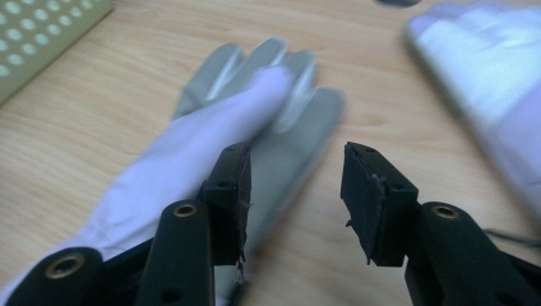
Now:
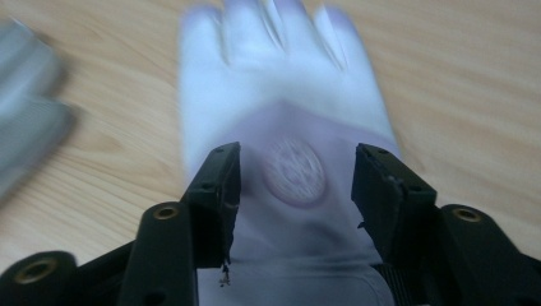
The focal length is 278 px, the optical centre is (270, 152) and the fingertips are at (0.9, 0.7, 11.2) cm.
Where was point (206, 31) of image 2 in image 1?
[447, 28]
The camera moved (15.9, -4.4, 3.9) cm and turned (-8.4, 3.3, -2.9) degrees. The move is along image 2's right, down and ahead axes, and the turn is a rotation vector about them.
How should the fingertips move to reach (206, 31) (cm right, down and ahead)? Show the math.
Same point in image 1: (447, 28)
Lens distortion: small
Without the rotation = (447, 28) rotated by (8.4, -3.3, 2.9) degrees = (445, -9)
Parallax in x = 445 − 206 = 239 px
Pixels from centre = 445 − 270 = 175 px
Depth = (focal length × move right − pixels from centre × move ahead) / parallax = (278 × 15.9 − 175 × 3.9) / 239 = (4420.2 − 682.5) / 239 = 3737.7 / 239 = 15.6 cm
Right of the camera = (x − centre x) × depth / focal length = (206 − 270) × 15.6 / 278 = -3.6 cm
Down from the camera = (y − centre y) × depth / focal length = (31 − 152) × 15.6 / 278 = -6.8 cm
Offset = (right, down, depth) − fingertips = (-3.6, -6.8, 15.6) − (0.9, 0.7, 11.2) = (-4.5, -7.5, 4.4) cm
If I closed now, would that point be between the fingertips? no
